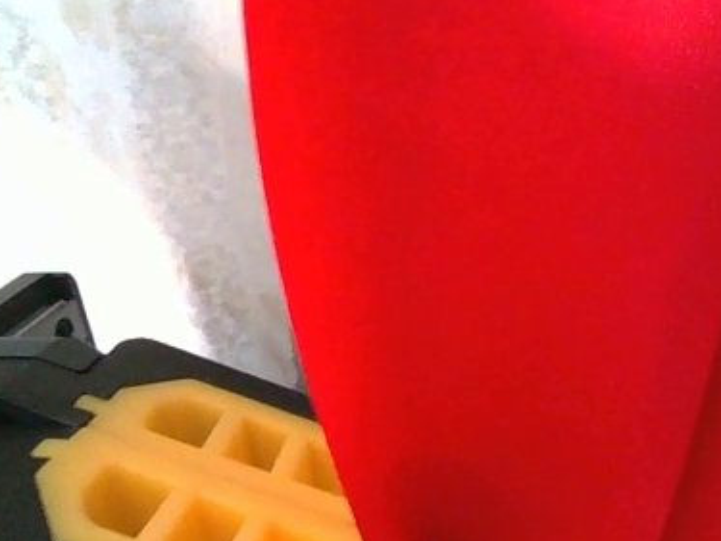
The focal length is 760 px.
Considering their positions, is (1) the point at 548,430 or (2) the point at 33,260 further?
(2) the point at 33,260

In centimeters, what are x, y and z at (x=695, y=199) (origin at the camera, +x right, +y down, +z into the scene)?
(3.2, -0.7, 6.9)

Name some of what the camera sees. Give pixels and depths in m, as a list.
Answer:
- paper (571, 228): 0.073 m

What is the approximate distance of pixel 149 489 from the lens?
0.105 metres

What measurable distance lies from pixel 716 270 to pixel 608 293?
0.034 feet

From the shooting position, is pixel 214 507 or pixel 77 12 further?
pixel 77 12

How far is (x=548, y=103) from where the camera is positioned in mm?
69

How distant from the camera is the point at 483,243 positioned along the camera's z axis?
0.243ft

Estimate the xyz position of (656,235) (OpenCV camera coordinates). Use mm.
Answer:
(29, -3, 72)

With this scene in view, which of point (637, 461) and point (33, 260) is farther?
point (33, 260)

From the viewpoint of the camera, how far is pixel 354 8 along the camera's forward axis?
0.222 ft

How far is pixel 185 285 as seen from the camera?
0.608 feet

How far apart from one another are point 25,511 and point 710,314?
0.084 m

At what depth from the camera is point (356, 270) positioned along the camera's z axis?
2.87 inches

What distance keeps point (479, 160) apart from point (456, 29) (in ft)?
0.039

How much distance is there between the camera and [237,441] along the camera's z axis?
4.56 inches

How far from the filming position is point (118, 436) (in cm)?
11.0

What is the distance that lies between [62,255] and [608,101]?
259 millimetres
